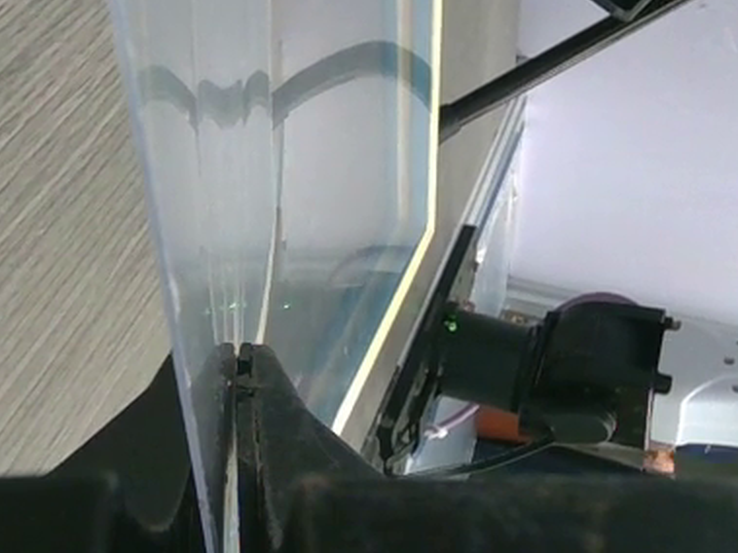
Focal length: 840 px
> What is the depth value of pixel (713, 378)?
Approximately 20.6 inches.
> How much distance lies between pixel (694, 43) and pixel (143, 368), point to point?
Approximately 25.2 inches.
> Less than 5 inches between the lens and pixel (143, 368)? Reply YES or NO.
NO.
